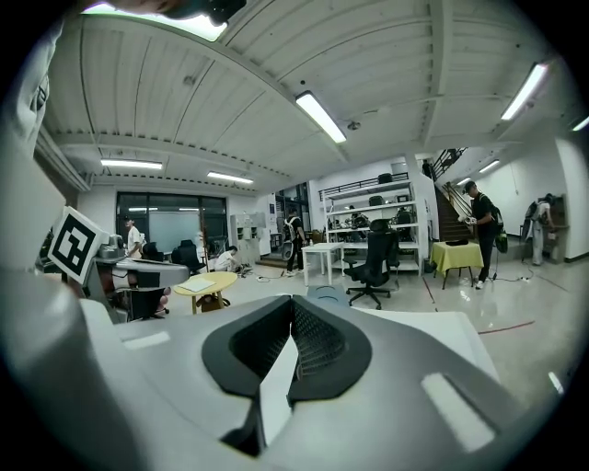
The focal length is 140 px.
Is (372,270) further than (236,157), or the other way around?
(236,157)

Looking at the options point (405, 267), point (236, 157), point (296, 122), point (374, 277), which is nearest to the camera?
point (374, 277)

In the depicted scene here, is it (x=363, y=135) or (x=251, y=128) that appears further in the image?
(x=363, y=135)

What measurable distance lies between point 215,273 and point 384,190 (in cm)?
359.0

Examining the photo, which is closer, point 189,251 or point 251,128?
point 251,128

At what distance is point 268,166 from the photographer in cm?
363.6

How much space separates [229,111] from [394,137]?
3262mm

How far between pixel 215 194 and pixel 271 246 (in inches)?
122.31

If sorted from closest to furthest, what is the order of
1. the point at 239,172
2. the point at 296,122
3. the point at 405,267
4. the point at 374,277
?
1. the point at 374,277
2. the point at 296,122
3. the point at 405,267
4. the point at 239,172

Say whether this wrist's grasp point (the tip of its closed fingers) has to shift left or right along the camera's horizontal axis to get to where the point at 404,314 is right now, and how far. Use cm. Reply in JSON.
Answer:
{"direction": "right", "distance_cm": 40.5}

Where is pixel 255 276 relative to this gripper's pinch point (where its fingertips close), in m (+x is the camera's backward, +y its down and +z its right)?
(-3.463, 1.190, -0.998)

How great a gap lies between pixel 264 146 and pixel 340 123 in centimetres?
157.7

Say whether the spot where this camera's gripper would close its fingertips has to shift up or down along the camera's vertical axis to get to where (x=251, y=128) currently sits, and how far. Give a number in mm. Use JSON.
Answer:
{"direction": "up", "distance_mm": 1803}

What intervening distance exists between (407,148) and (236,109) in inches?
143.61

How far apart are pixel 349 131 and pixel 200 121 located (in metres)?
2.64

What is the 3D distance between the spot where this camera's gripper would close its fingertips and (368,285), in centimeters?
222.1

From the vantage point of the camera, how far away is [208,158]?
2.43 meters

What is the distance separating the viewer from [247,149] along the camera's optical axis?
2644mm

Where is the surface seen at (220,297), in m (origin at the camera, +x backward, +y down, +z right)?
(-1.105, 0.610, -0.654)

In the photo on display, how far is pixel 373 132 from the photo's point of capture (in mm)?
2263

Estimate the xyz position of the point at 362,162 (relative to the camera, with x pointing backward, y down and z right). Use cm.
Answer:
(-323.1, -179.1, 182.5)

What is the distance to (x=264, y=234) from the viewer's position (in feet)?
17.79

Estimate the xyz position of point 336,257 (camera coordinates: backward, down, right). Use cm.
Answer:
(-368.2, 73.7, 119.6)

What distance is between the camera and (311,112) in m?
1.42

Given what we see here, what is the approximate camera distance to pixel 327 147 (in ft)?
9.40

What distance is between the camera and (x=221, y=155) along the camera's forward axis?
8.702 ft

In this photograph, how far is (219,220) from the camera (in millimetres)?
4791
